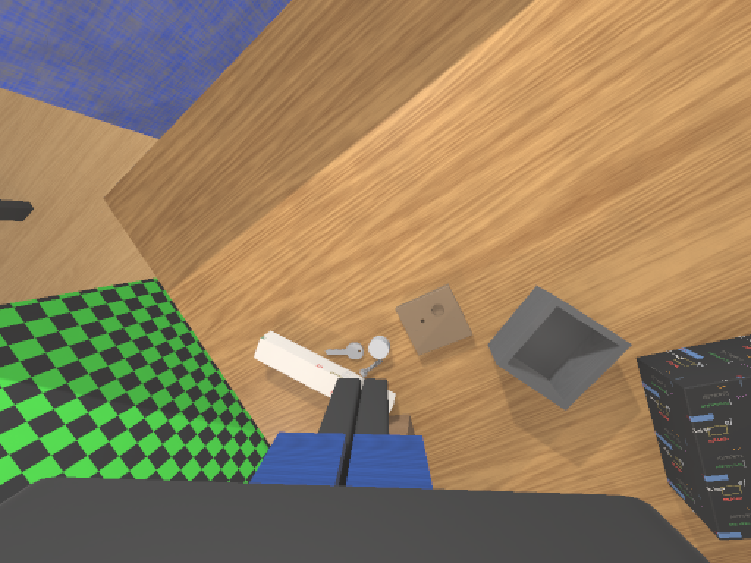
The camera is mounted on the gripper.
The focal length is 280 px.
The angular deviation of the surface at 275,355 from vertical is 89 deg.
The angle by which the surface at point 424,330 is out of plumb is 89 deg.
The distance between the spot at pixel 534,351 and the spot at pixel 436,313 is 10.8 centimeters.
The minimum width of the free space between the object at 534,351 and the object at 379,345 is 10.9 centimeters.
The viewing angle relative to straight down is 16 deg.
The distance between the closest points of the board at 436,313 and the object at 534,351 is 2.2 centimeters.
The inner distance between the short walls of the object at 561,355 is 6.8 centimeters.
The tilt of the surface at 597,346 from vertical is 0 deg.
